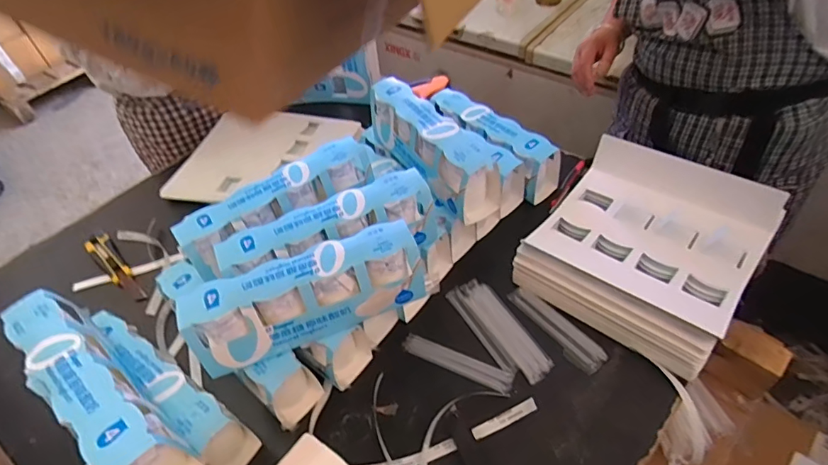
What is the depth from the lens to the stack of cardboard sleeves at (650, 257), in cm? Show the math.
Opposite edges: (524, 238), (724, 338)
Actual span parallel to the image plane ≈ 32.9 cm
Span in pixels = sqrt((724 - 524)^2 + (338 - 238)^2) = 224 px
Focal length ≈ 480 px
Distance from the camera = focal length * actual span / span in pixels = 480 * 32.9 / 224 = 70.5 cm
